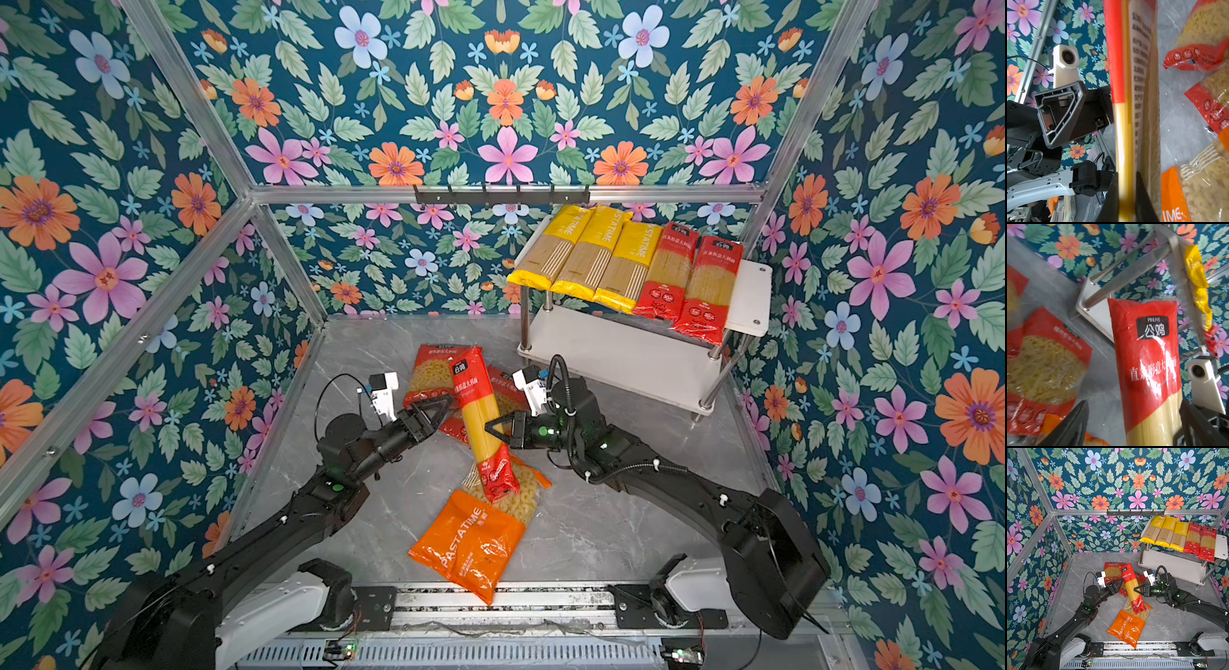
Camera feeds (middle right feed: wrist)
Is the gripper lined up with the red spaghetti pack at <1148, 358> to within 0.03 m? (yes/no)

Yes.

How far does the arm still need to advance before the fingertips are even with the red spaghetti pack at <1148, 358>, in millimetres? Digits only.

40

